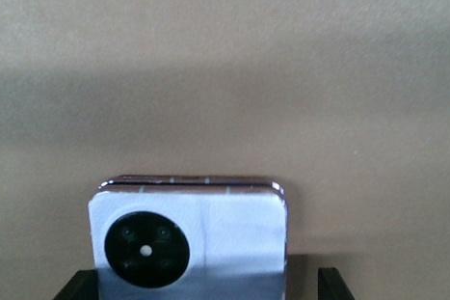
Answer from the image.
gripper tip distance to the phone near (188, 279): 1.0 in
